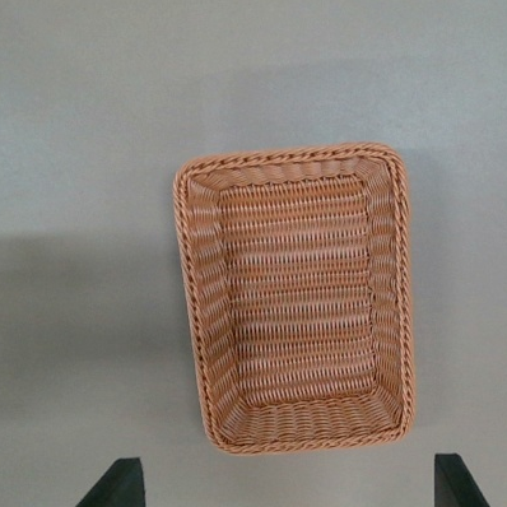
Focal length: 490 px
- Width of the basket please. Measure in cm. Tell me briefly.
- Just about 23.9 cm.
